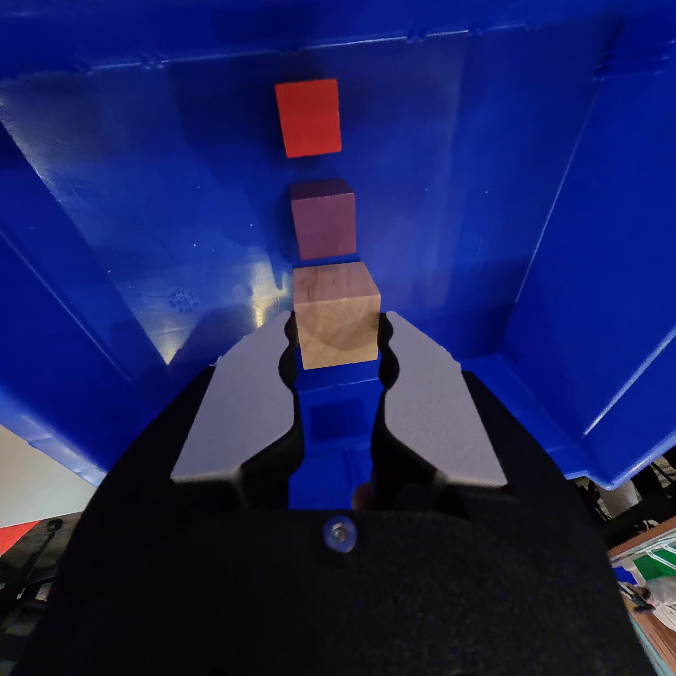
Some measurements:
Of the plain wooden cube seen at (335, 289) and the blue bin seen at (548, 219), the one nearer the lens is the plain wooden cube.
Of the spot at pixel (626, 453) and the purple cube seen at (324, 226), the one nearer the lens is the purple cube seen at (324, 226).
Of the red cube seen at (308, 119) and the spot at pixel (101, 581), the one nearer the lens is the spot at pixel (101, 581).
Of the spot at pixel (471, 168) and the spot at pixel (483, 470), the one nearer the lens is the spot at pixel (483, 470).
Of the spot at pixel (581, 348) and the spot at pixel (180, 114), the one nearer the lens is the spot at pixel (180, 114).
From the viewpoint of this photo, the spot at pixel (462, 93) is 12 cm away.
